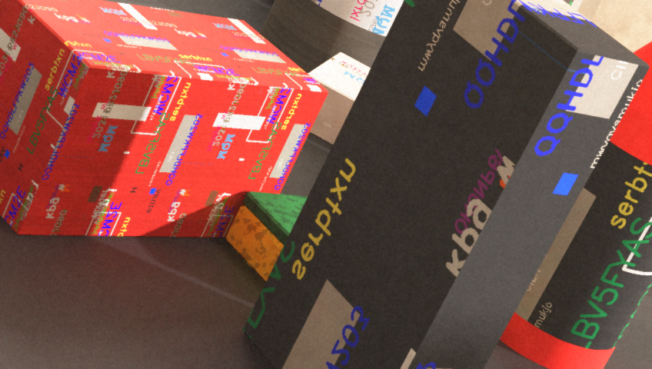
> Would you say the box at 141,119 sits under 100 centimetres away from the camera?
yes
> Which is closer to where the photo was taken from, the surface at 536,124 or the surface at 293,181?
the surface at 536,124
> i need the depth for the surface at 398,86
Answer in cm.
62.9 centimetres
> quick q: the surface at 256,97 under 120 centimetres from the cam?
yes
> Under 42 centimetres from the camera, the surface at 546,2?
no
